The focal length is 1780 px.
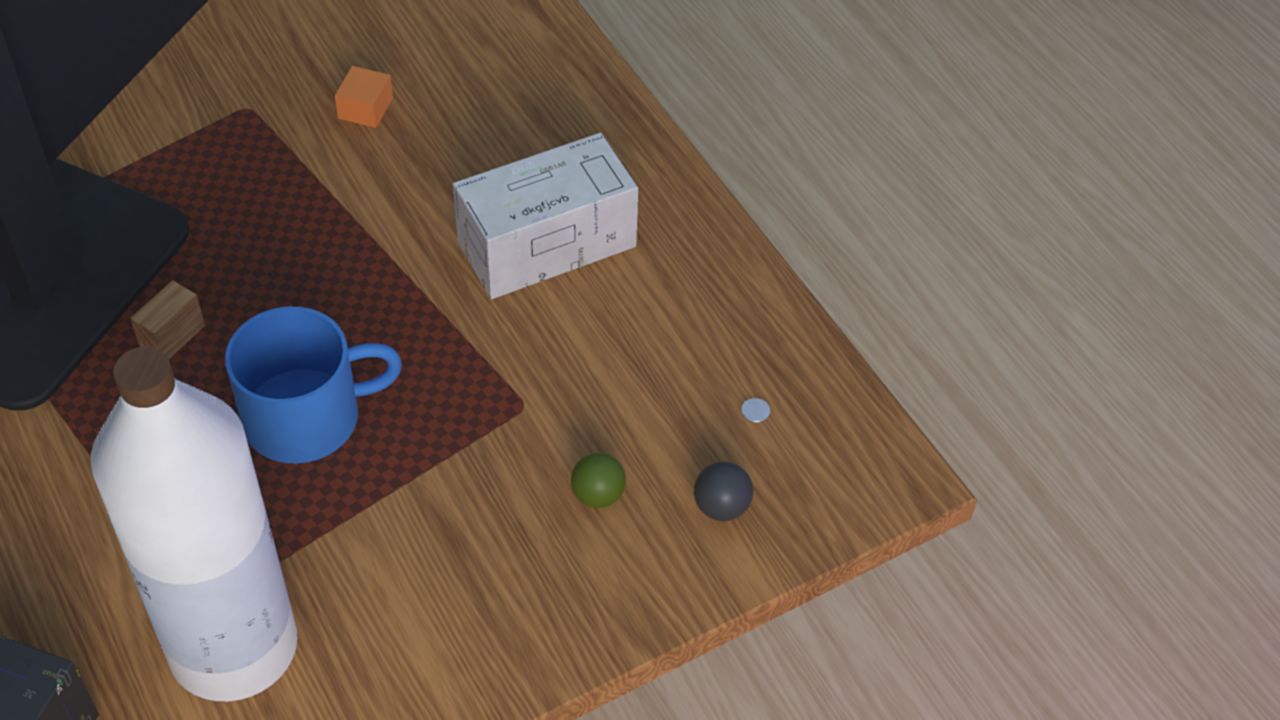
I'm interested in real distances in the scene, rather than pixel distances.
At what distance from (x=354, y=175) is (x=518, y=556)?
0.394 metres

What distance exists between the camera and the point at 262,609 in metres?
1.125

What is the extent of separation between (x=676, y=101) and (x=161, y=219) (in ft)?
4.607

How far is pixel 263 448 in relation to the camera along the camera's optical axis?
4.247 ft

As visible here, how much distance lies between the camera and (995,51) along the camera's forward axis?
9.234 ft

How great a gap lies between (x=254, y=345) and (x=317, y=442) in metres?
0.087

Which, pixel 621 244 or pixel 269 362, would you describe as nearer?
pixel 269 362

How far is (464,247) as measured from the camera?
1.417 meters

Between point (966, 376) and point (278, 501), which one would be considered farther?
point (966, 376)

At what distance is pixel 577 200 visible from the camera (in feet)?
4.489

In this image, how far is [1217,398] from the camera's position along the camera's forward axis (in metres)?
2.412

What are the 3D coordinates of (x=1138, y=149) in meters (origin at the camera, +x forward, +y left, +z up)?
(2.692, -0.755, 0.319)

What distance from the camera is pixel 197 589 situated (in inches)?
42.02

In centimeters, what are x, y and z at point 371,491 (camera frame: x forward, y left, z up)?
(128.7, 19.4, -9.5)

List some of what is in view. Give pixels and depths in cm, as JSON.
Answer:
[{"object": "box", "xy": [546, 215], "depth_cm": 135.8}, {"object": "bottle", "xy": [194, 530], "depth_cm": 101.9}]

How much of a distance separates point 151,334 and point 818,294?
52.40 inches

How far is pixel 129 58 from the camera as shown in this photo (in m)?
1.400
